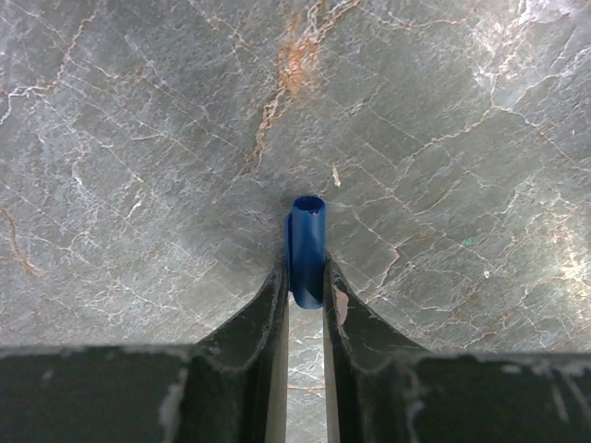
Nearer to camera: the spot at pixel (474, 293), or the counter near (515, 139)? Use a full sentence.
Weighing the spot at pixel (474, 293) against the counter near (515, 139) for camera distance, the nearer is the counter near (515, 139).
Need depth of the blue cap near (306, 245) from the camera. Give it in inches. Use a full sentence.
Relative to the camera, the blue cap near (306, 245) sits at a depth of 5 inches.
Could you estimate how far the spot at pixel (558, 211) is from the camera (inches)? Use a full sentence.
Relative to the camera, the spot at pixel (558, 211) sits at a depth of 5 inches.
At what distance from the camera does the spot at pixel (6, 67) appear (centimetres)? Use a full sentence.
In camera coordinates, the spot at pixel (6, 67) has a depth of 11 centimetres.
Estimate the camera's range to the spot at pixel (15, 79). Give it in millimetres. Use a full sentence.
In camera coordinates, the spot at pixel (15, 79) has a depth of 116 millimetres.
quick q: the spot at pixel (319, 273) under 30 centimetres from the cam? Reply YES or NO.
YES
